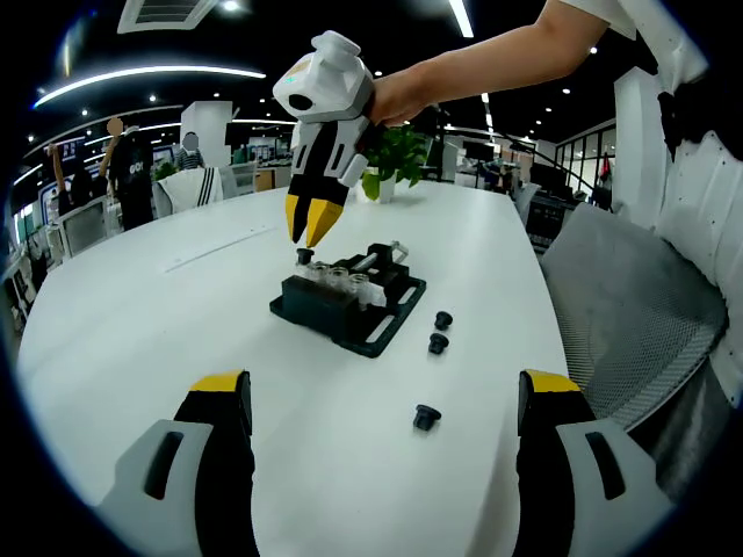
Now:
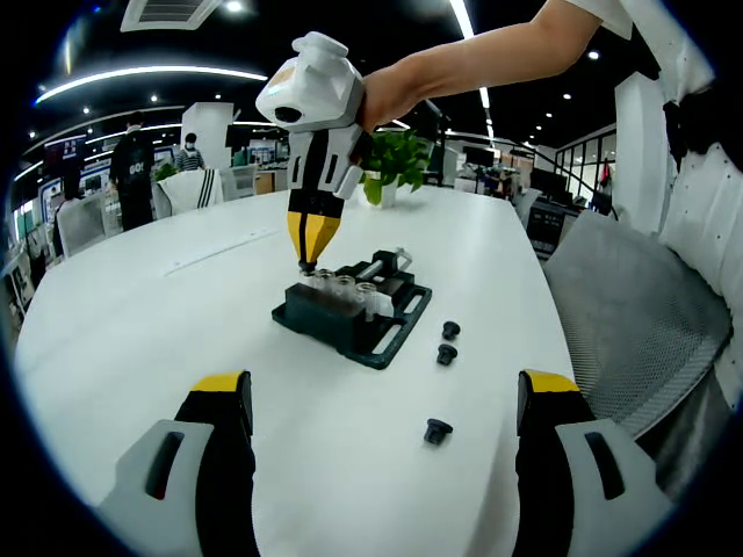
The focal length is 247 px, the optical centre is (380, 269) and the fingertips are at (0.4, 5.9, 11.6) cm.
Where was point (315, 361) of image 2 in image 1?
[311, 351]
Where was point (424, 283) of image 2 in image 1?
[418, 275]
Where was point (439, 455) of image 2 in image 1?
[429, 441]
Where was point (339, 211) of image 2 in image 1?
[343, 198]
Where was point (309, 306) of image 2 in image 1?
[305, 298]
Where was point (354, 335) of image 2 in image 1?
[347, 325]
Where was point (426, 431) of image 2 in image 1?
[415, 416]
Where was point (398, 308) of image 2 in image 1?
[392, 298]
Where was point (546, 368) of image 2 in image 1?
[545, 367]
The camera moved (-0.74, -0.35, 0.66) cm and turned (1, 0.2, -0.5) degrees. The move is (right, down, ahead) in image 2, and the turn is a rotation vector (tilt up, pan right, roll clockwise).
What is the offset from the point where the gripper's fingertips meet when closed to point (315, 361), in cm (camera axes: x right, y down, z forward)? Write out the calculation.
In image 1: (311, 351)
Lens distortion: small
Corrected for the turn = (311, 351) rotated by (-1, -0.2, 0.5) degrees = (309, 355)
Disparity in x = 309 - 315 = -6 px, too small to triangulate
Estimated depth ≈ 19.7 cm
Right of the camera ≈ -5.6 cm
Down from the camera ≈ 8.0 cm
From the fingertips = (right, down, depth) - fingertips = (-5.6, 8.0, 19.7) - (0.4, 5.9, 11.6) = (-6.0, 2.1, 8.1) cm
Between the fingers? no
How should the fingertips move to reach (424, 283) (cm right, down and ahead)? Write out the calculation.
In image 1: (418, 275)
Lens distortion: small
Corrected for the turn = (418, 275) rotated by (-1, -0.2, 0.5) degrees = (417, 280)
Disparity in x = 417 - 424 = -7 px, too small to triangulate
Estimated depth ≈ 34.5 cm
Right of the camera ≈ 6.3 cm
Down from the camera ≈ 2.0 cm
From the fingertips = (right, down, depth) - fingertips = (6.3, 2.0, 34.5) - (0.4, 5.9, 11.6) = (5.9, -3.9, 22.9) cm
Between the fingers? no
